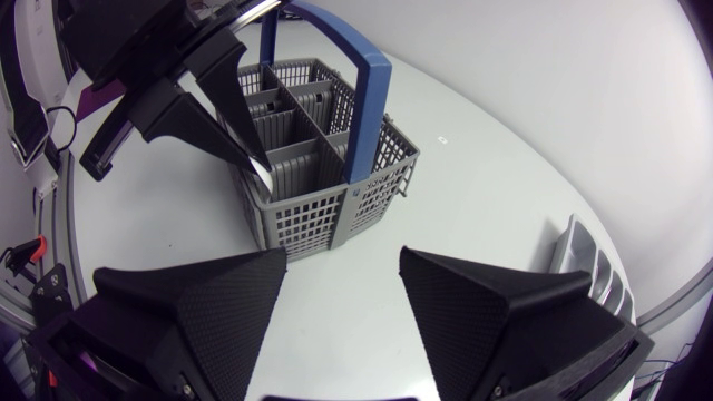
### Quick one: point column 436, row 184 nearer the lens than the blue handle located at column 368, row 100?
No

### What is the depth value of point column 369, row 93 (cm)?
Approximately 13.7 centimeters

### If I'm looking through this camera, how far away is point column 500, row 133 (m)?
Approximately 0.533 meters

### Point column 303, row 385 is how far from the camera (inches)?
Approximately 7.0 inches

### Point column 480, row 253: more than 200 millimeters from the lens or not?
Yes

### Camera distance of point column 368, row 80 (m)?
Approximately 0.130 meters

